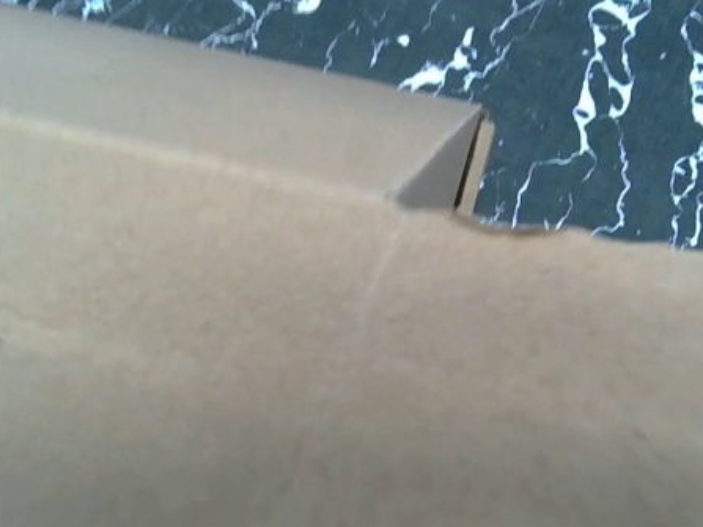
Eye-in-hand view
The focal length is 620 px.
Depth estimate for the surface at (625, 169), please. approx. 28.3 centimeters
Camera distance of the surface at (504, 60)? approx. 31.2 centimeters
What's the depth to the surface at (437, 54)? approx. 31.6 centimeters
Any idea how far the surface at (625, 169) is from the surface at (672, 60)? approx. 7.1 centimeters
